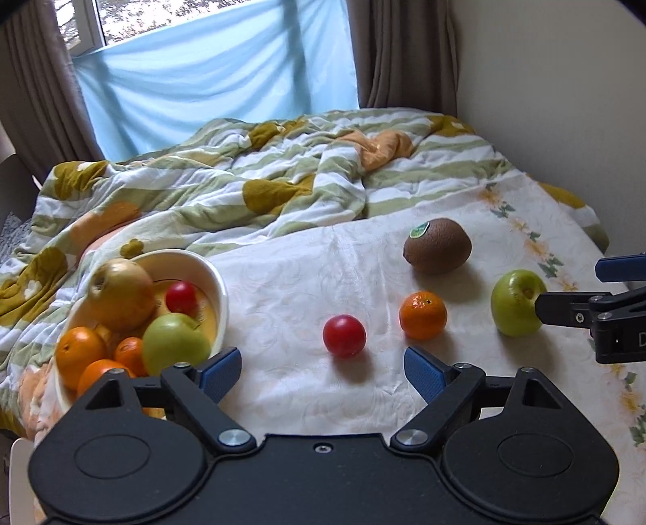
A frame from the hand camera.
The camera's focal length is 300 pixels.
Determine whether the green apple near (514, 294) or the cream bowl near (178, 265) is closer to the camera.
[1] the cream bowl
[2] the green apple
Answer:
2
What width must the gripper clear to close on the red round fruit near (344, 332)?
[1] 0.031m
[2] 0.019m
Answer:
1
